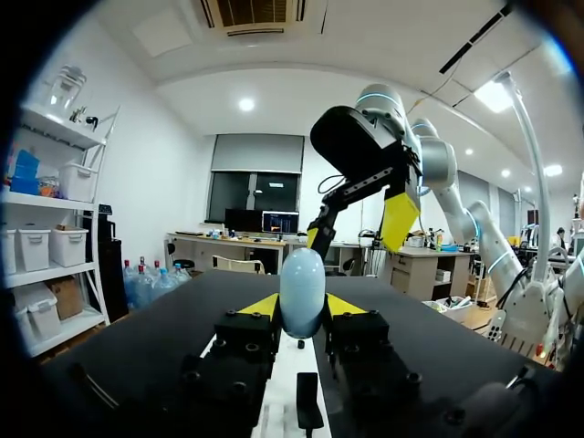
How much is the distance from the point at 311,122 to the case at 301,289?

2824 millimetres

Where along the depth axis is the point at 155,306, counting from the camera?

296 millimetres

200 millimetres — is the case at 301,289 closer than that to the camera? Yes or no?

yes

